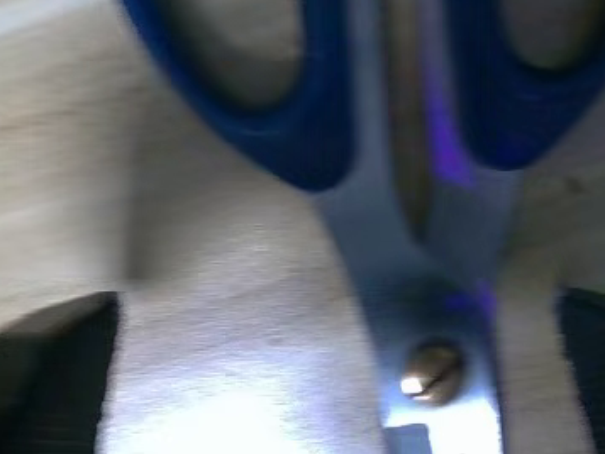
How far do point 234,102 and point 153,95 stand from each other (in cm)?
1.5

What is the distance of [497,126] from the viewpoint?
0.312ft

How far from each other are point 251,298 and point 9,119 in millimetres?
50

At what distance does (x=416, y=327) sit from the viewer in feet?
0.321

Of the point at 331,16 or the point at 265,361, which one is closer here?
the point at 331,16

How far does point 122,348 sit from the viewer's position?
0.114 m

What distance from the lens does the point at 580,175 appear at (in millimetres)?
101

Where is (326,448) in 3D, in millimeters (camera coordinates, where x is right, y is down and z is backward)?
(4, 39, -115)

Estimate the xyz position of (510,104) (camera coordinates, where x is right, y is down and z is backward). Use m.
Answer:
(0.029, -0.017, -0.094)

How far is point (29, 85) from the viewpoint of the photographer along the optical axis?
108 mm

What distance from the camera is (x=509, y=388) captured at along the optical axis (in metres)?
0.108

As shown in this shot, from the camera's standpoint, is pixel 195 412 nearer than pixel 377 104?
No

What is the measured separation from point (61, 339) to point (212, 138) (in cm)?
4.2

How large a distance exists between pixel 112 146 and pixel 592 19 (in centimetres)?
7.5

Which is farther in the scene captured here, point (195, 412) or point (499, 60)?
point (195, 412)

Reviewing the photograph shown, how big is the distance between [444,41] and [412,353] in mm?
45

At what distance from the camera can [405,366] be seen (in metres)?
0.097

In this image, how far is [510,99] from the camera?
9.4 centimetres

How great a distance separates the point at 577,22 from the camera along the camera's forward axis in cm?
9.6

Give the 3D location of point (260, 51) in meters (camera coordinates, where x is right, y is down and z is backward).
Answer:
(-0.007, -0.027, -0.103)

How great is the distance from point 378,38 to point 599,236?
0.149ft
